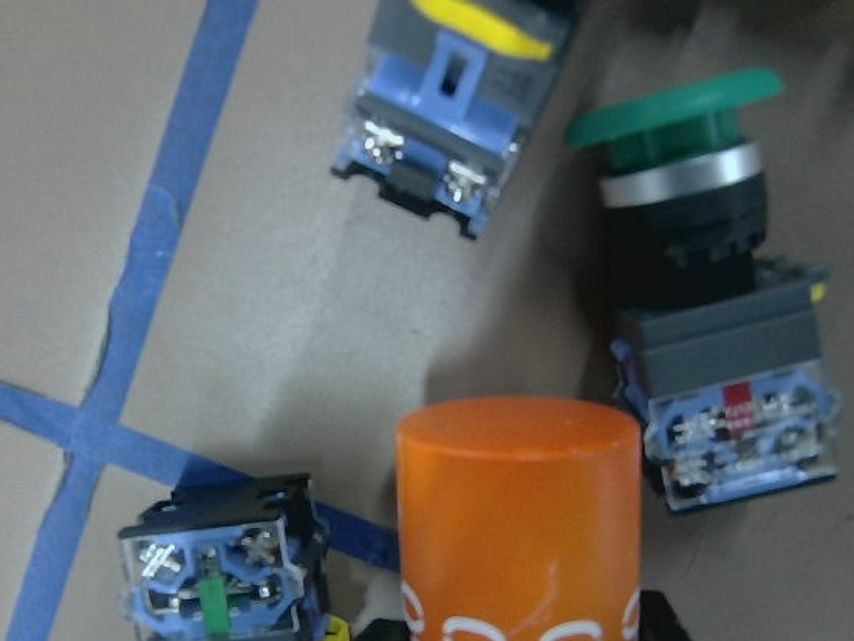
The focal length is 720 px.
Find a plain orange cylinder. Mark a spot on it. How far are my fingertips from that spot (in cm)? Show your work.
Where the fingertips would meet: pixel (508, 631), depth ≈ 16.0 cm
Plain orange cylinder: pixel (519, 488), depth ≈ 11.2 cm
Forward = object depth - fingertip depth = 11.2 - 16.0 = -4.8 cm
Right of the fingertips ≈ -0.2 cm
Down from the fingertips ≈ -4.0 cm
Straight-line distance = √(forward² + right² + down²) = √((-4.8)² + (-0.2)² + (-4.0)²) = 6.3 cm
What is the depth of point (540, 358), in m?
0.162
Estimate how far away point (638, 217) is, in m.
0.128
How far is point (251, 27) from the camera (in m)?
0.149
